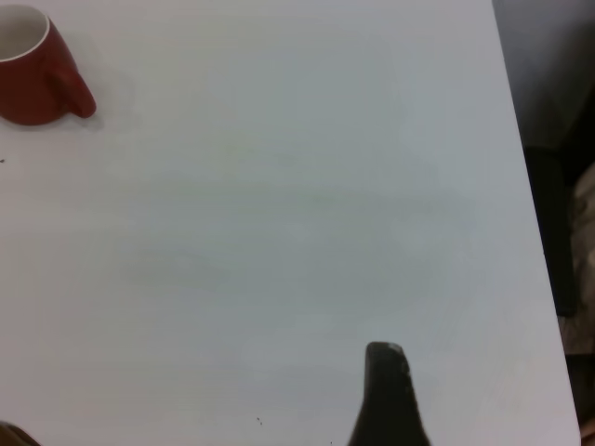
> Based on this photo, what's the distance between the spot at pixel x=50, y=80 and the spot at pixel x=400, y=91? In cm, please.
roughly 35 cm
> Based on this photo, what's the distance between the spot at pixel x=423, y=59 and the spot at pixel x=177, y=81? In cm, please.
roughly 27 cm
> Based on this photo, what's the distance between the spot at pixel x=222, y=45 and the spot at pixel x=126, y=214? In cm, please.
roughly 23 cm
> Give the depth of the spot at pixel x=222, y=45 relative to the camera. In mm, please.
roughly 639 mm
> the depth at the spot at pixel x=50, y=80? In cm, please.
roughly 53 cm
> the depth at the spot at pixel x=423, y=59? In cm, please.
roughly 64 cm
